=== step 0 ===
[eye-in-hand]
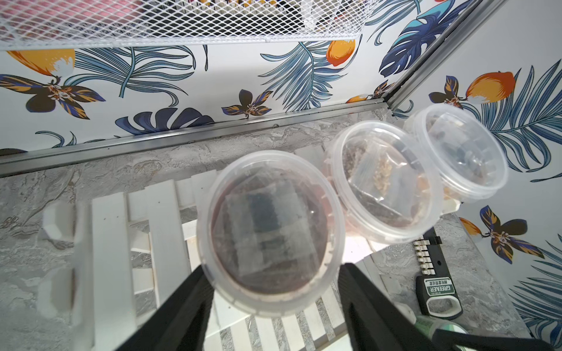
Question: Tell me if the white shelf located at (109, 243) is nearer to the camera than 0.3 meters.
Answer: Yes.

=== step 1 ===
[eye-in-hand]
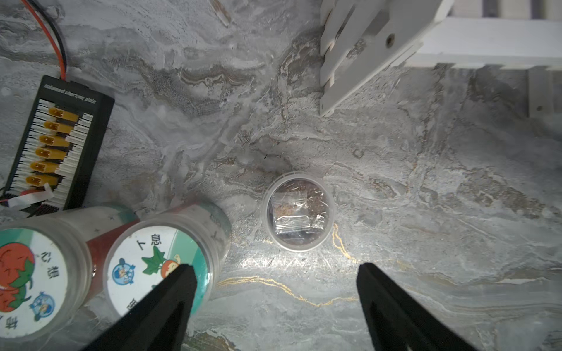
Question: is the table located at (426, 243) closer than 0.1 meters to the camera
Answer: No.

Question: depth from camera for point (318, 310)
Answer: 0.245 meters.

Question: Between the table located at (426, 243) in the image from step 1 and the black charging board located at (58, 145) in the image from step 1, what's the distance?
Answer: 0.442 meters.

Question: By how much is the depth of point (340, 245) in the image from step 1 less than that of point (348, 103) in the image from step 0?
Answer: 0.400 meters.

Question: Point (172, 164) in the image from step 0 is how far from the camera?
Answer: 0.433 meters.

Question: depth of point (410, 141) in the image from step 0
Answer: 0.128 meters.

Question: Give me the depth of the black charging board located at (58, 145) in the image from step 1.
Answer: 0.209 meters.

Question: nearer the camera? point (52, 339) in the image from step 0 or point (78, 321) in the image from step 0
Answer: Point (78, 321) in the image from step 0.

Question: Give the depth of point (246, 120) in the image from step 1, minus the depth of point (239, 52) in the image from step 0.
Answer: -0.128 meters.

